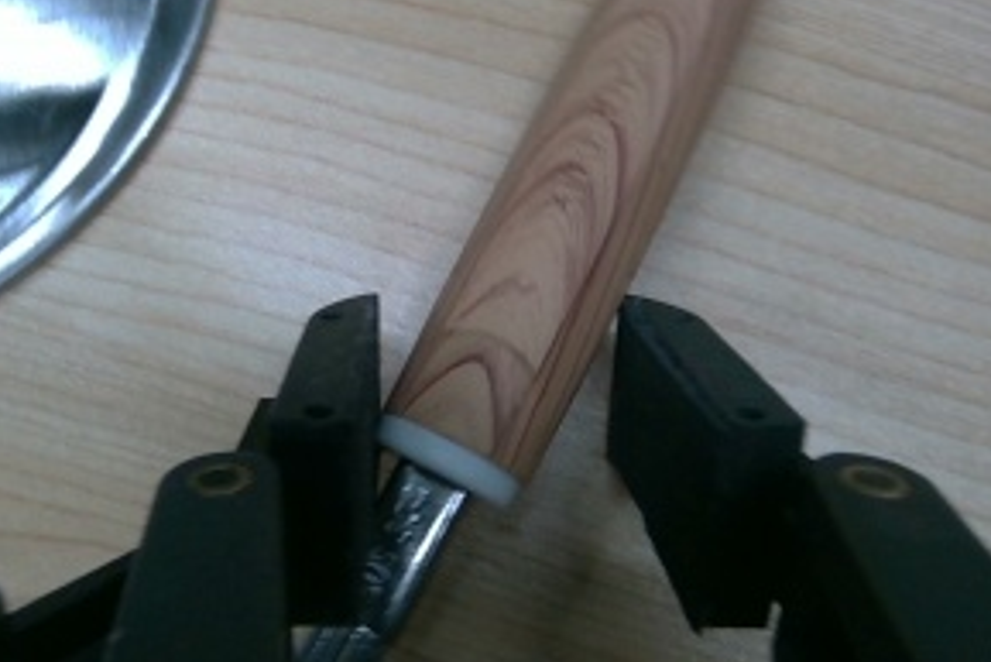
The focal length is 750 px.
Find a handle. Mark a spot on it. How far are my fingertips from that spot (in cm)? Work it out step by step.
Where the fingertips would meet: pixel (492, 352), depth ≈ 11.2 cm
Handle: pixel (540, 282), depth ≈ 9.5 cm
Ahead = object depth - fingertip depth = 9.5 - 11.2 = -1.7 cm
Right of the fingertips ≈ 0.5 cm
Down from the fingertips ≈ -1.0 cm
Total distance = √(ahead² + right² + down²) = √((-1.7)² + 0.5² + (-1.0)²) = 2.0 cm
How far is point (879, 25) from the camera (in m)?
0.123
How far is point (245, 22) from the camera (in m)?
0.127
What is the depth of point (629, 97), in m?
0.104
